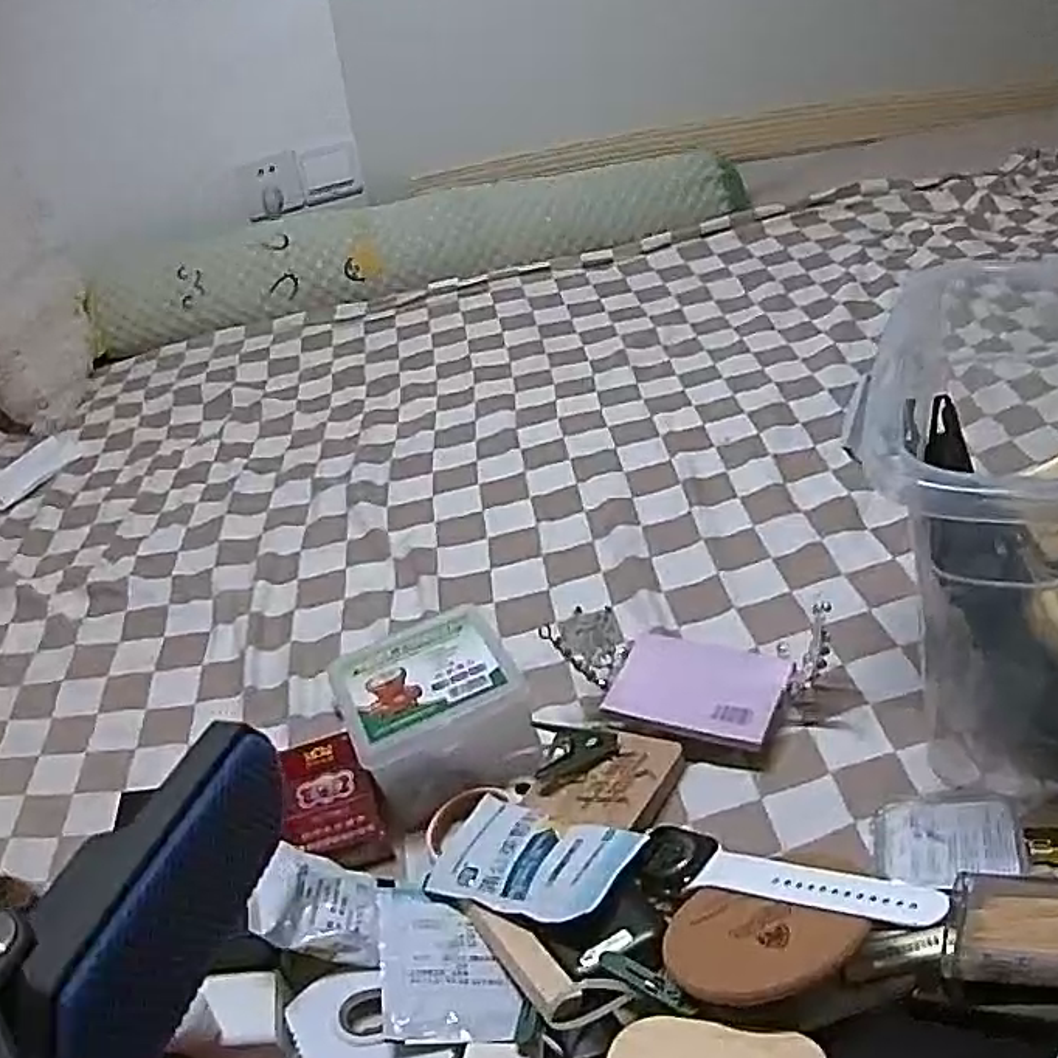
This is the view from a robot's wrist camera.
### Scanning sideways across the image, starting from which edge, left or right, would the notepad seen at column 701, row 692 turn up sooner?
Right

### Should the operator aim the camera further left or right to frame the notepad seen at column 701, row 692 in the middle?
Right

